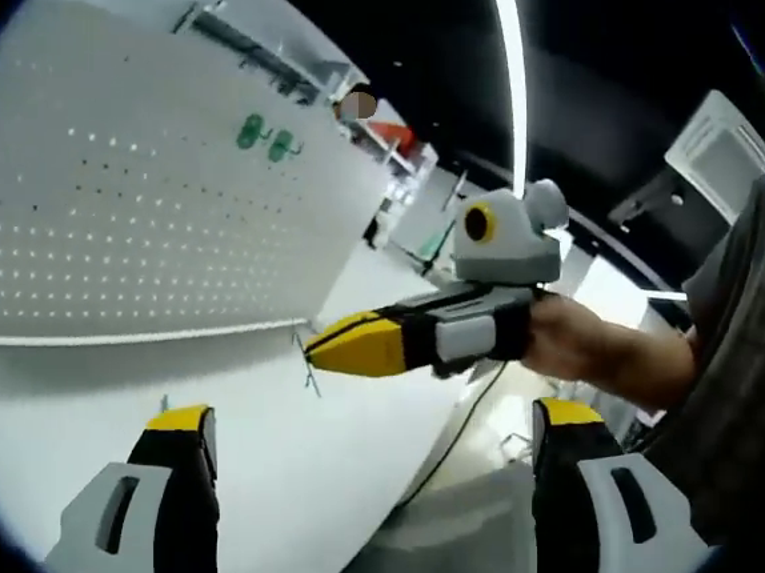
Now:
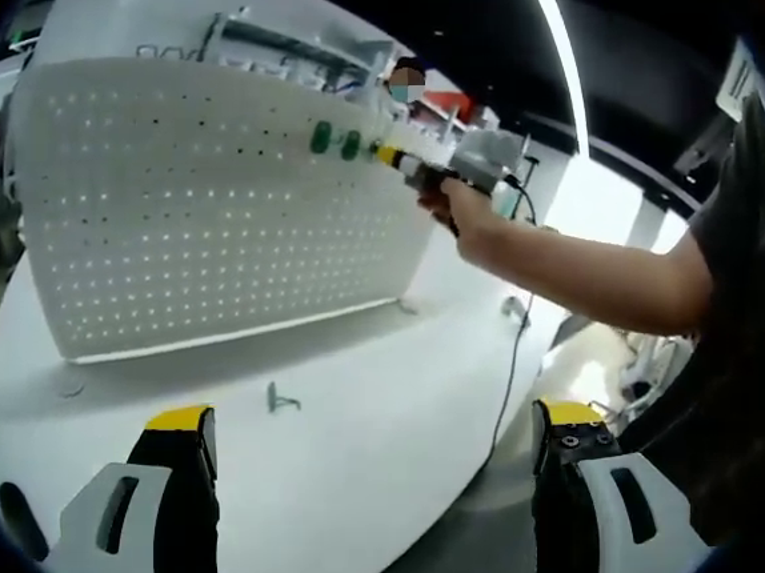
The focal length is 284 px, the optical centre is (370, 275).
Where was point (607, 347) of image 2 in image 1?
[526, 382]
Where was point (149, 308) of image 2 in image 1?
[66, 292]
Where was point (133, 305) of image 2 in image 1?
[51, 286]
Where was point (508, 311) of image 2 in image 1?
hidden
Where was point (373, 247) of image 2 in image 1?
[298, 261]
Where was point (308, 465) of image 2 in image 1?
hidden
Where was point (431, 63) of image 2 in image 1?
[383, 93]
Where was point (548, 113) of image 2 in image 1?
[488, 156]
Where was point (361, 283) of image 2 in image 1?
[281, 298]
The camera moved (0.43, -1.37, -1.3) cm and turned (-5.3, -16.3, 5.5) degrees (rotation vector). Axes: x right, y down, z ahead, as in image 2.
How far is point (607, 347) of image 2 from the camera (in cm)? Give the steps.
Match in image 1: (526, 382)
Lens distortion: too large to triangulate
Depth ~ 296.5 cm
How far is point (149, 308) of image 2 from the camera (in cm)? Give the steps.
Match in image 1: (66, 292)
Lens distortion: too large to triangulate
Depth ~ 28.2 cm
